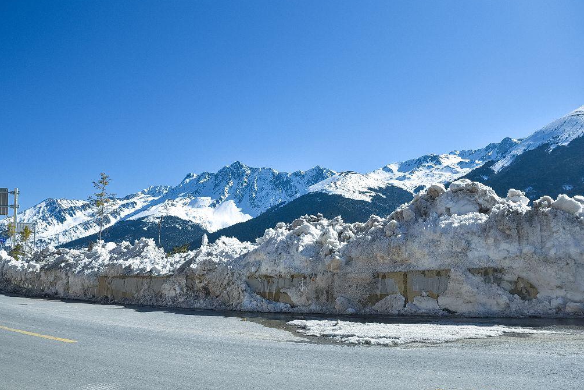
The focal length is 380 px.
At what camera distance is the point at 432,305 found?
32.9 feet

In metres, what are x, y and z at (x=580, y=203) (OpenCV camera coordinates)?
(7.08, 0.21, 9.41)

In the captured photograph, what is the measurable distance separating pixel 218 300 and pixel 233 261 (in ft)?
4.79

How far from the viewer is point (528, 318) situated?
28.9ft

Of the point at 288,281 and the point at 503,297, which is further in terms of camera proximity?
the point at 288,281

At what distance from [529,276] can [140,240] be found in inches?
658

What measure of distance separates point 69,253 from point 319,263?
16390 millimetres

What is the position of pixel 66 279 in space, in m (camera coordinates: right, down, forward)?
(-11.44, 4.30, 19.18)

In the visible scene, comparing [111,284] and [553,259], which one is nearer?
[553,259]

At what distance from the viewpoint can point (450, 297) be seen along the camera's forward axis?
32.2 ft

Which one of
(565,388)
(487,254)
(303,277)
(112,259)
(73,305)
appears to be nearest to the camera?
(565,388)

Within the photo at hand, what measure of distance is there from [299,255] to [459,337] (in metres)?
6.11

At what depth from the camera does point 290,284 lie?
40.8ft

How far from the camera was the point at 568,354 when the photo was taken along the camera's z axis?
5.59 m

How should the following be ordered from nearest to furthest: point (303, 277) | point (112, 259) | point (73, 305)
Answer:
1. point (303, 277)
2. point (73, 305)
3. point (112, 259)

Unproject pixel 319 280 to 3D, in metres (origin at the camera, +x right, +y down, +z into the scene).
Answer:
(0.87, 2.66, 11.90)

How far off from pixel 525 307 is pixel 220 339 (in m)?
7.10

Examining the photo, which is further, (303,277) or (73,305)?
(73,305)

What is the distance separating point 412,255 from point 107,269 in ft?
44.5

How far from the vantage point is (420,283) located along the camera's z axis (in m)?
10.4

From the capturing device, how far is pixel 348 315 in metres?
10.9

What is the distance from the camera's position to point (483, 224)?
33.4 ft

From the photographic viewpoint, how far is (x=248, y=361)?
5942 mm
